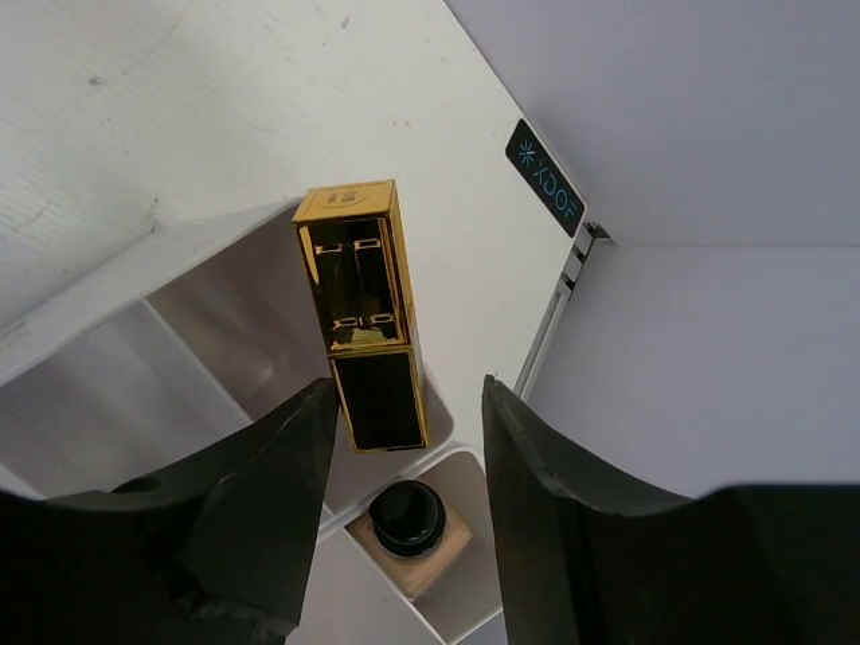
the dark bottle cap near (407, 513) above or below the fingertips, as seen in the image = below
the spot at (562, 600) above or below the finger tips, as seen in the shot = below
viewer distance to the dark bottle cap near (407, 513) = 152 millimeters
